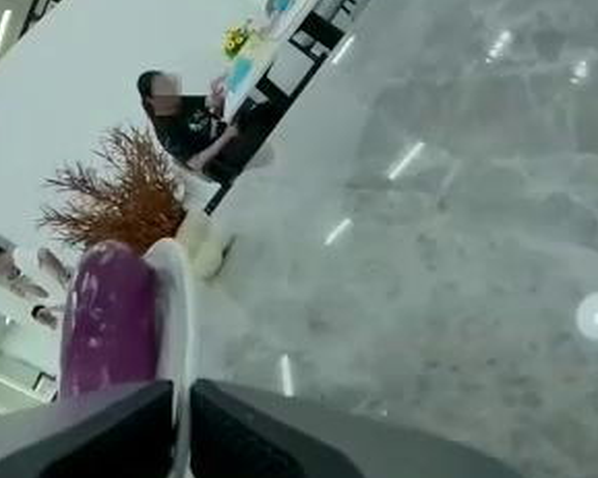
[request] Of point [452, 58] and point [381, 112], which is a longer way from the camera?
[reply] Point [381, 112].
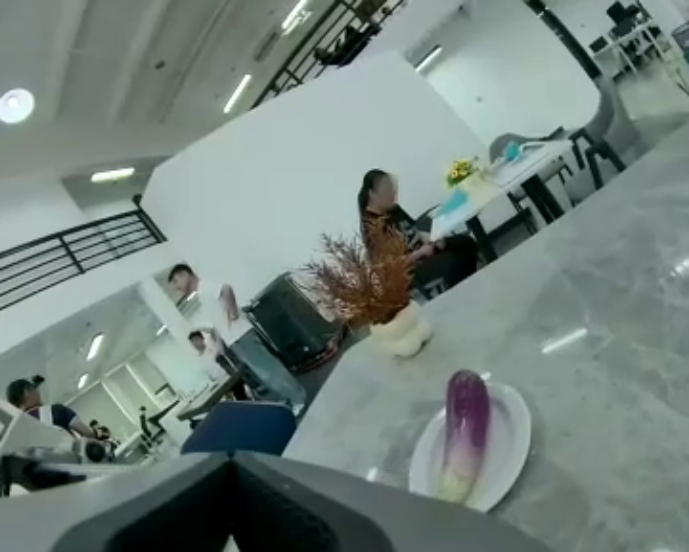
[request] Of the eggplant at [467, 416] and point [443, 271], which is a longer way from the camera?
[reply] Point [443, 271].
